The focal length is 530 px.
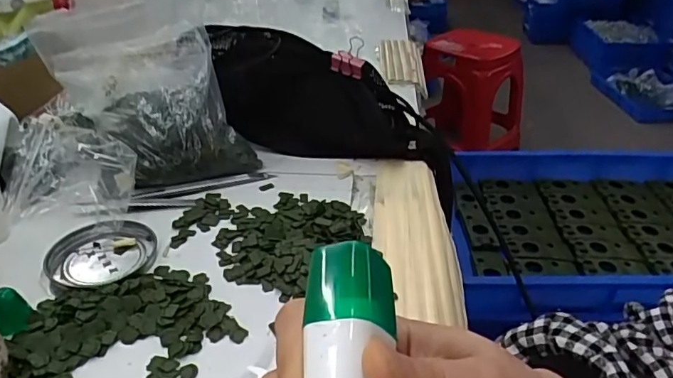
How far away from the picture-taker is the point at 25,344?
1.077 ft

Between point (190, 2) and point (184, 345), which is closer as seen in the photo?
point (184, 345)

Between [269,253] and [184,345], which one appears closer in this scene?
[184,345]

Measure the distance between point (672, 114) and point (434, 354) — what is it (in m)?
2.780

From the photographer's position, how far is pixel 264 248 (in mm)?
415

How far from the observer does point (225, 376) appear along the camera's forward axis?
1.060 feet

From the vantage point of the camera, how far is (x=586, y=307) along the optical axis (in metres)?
0.711

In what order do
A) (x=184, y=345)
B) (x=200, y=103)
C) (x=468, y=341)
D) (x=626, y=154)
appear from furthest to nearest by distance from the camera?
(x=626, y=154), (x=200, y=103), (x=184, y=345), (x=468, y=341)

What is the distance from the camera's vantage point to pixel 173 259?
417 millimetres

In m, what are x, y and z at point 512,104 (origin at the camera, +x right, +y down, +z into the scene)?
(0.690, -0.333, 2.063)

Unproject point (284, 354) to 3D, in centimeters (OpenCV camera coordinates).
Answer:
(-1.7, 5.5, 17.6)

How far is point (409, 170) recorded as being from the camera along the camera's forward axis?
533 millimetres

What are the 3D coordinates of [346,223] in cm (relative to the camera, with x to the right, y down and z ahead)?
(0.8, 2.9, 44.4)

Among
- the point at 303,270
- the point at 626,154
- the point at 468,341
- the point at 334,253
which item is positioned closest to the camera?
the point at 334,253

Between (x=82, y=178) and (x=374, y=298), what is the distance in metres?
0.362

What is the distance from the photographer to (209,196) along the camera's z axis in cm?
48.9

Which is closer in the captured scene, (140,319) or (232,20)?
(140,319)

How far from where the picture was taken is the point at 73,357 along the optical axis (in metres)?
0.331

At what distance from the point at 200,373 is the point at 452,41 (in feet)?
6.213

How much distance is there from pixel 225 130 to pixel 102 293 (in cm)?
20.6

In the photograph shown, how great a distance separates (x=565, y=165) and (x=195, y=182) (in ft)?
2.503

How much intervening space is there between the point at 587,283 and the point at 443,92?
133.4 centimetres

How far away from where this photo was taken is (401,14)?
3.769 feet
